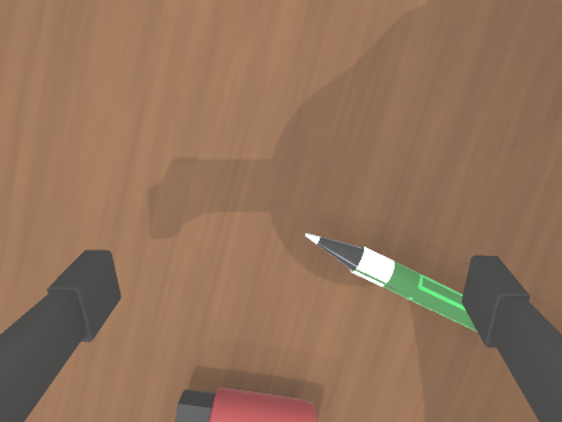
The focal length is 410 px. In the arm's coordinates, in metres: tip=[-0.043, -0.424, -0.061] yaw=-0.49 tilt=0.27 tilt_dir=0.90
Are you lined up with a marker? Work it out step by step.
Marker: at (430, 294)
Going straight down, the gripper lands at: (290, 247)
Error right in the image ~ 0.052 m
Error up in the image ~ -0.015 m
Image right, in the arm's axes = (cos(yaw), sin(yaw)) = (cos(-0.49), sin(-0.49)) = (0.882, -0.471)
Image up, in the arm's axes = (-sin(yaw), cos(yaw)) = (0.471, 0.882)
Move = error right * image right + error up * image up = 0.052 * (0.882, -0.471) + (-0.015) * (0.471, 0.882) = (0.039, -0.038) m
New position = tip + move = (-0.043, -0.424) + (0.039, -0.038) = (-0.004, -0.462) m
Length of the move = sqrt(0.039**2 + (-0.038)**2) = 0.054 m
Lined up (within 0.02 m)? 0.054 >= 0.02, so no
